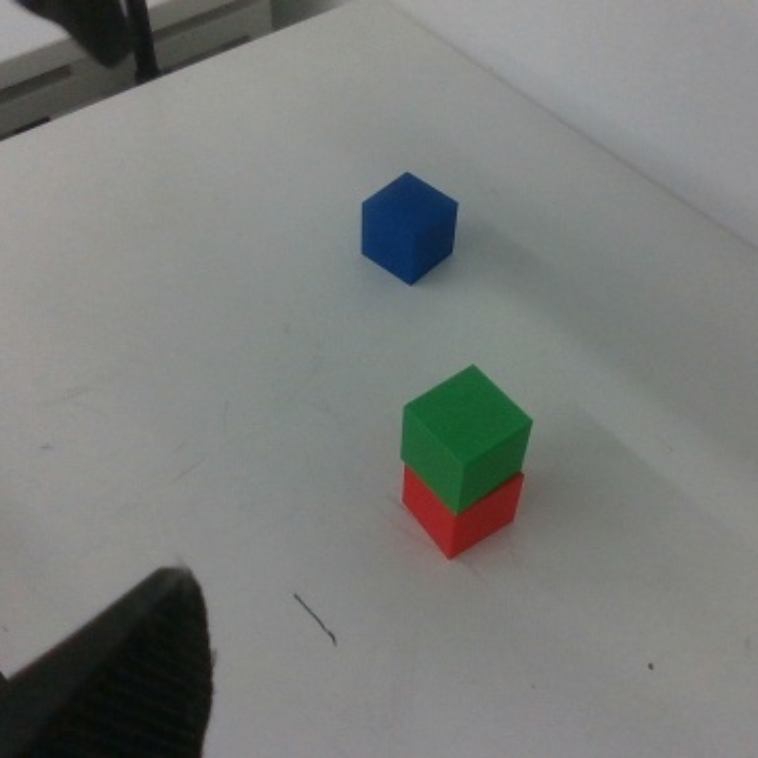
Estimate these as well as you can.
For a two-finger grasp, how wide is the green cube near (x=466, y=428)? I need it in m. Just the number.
0.065
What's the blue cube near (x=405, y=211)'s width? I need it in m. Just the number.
0.070
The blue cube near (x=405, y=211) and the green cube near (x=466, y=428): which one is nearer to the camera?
green cube
